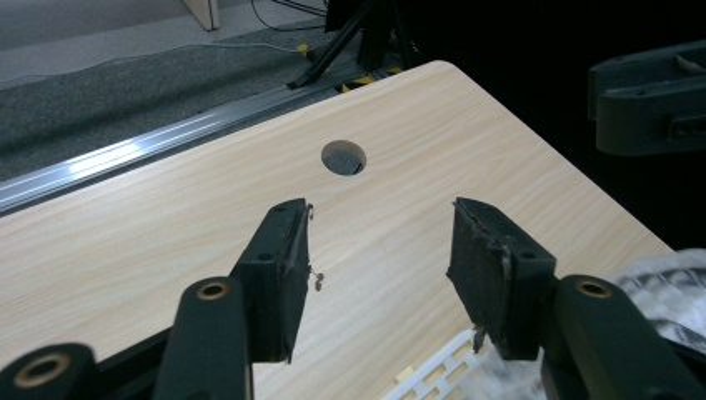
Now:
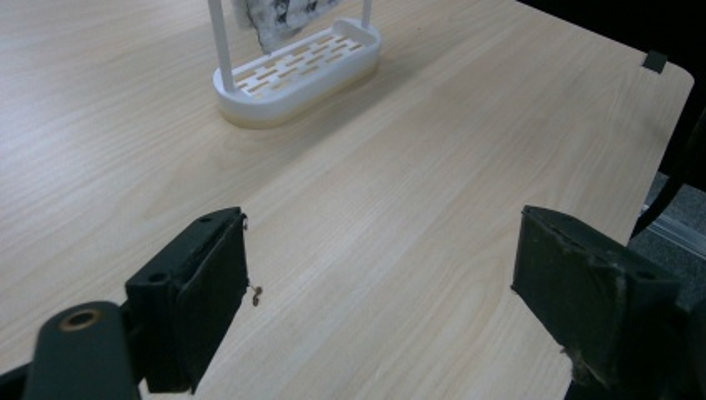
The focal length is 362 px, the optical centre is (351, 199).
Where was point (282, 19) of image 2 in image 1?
out of view
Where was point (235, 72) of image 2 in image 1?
out of view
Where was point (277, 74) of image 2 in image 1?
out of view
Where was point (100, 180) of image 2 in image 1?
out of view
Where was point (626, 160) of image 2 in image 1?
out of view
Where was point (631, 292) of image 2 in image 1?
on the gripper
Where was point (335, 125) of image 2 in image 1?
out of view
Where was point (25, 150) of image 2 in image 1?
out of view
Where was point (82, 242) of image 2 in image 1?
out of view
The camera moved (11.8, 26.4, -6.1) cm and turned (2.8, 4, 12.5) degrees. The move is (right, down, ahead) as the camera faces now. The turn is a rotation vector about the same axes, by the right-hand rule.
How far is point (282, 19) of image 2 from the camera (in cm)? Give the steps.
Same point in image 1: out of view, so can't triangulate
Depth ≈ 21.5 cm
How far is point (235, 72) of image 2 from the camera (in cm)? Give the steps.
Same point in image 1: out of view, so can't triangulate
Depth ≈ 29.2 cm
